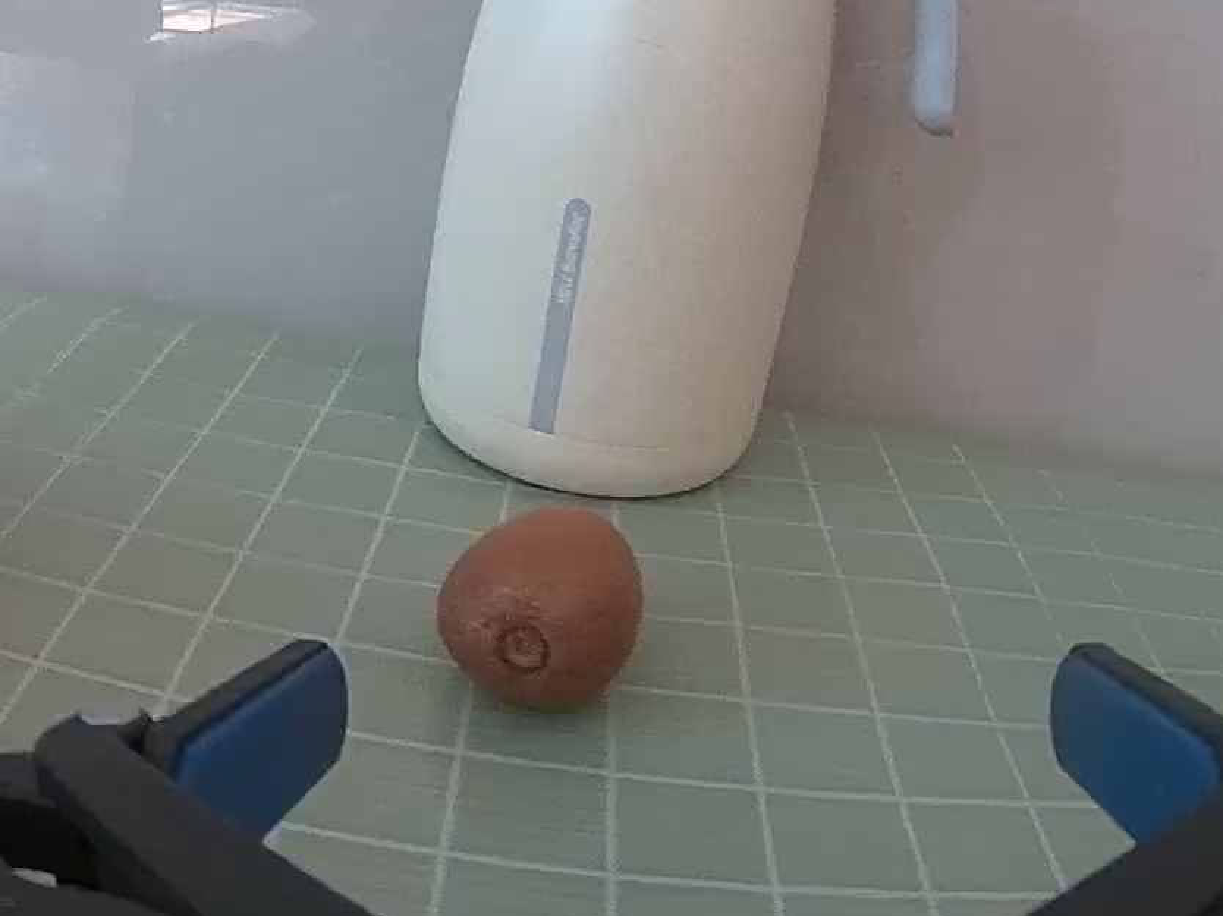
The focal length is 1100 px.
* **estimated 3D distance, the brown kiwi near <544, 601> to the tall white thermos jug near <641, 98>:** 157mm.
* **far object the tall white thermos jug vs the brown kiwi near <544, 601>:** The tall white thermos jug.
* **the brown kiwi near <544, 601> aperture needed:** 50mm.
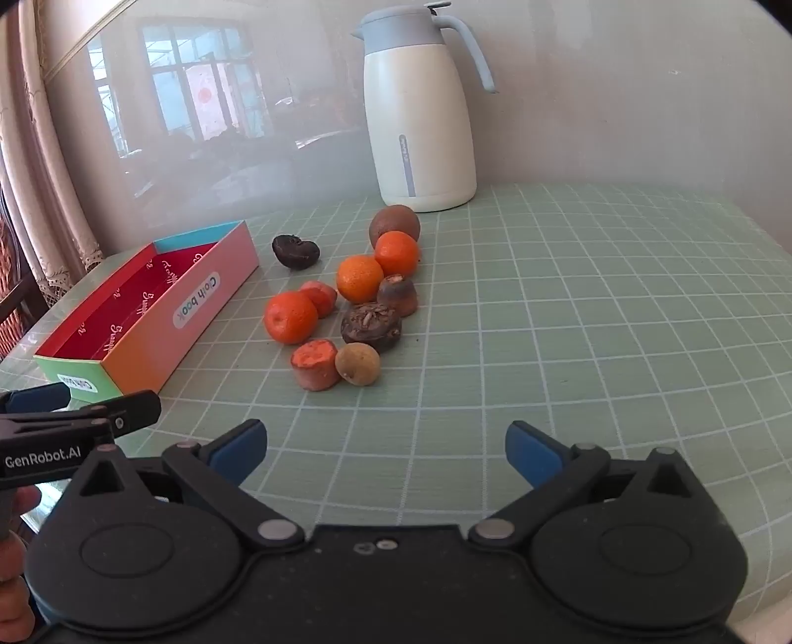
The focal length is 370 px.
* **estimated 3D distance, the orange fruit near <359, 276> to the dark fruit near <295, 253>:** 111mm.
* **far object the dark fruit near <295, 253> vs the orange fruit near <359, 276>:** The dark fruit.
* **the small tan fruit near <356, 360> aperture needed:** 26mm.
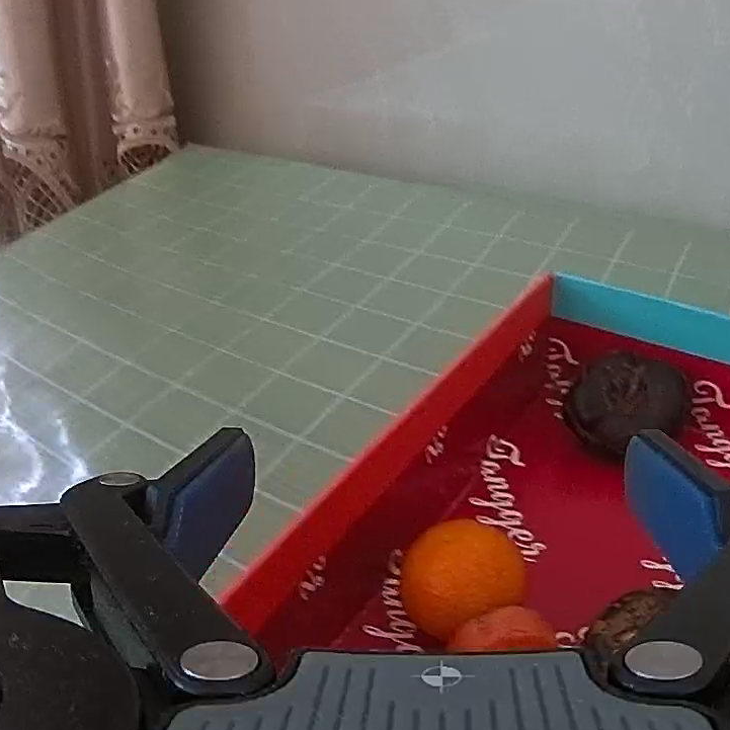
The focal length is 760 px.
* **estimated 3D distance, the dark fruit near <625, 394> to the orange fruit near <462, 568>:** 107mm.
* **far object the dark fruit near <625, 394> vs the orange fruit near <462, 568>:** The dark fruit.
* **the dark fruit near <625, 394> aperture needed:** 46mm.
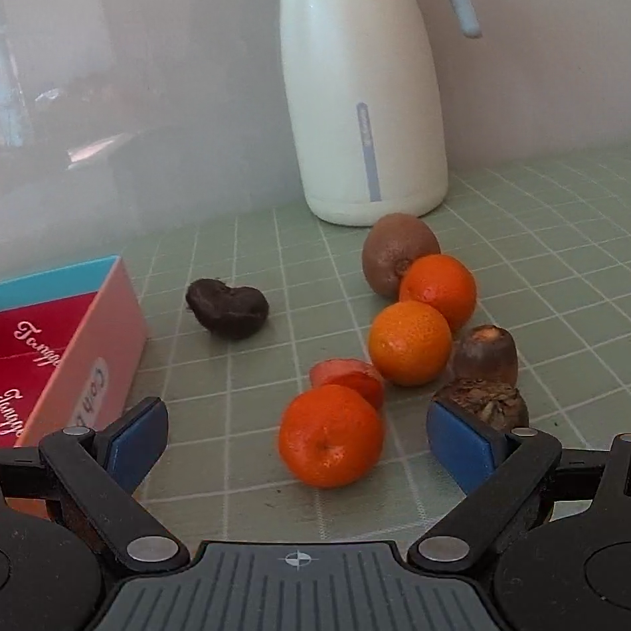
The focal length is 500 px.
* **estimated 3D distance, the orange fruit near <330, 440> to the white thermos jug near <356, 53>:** 280mm.
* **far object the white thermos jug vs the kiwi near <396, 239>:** The white thermos jug.
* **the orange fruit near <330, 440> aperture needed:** 38mm.
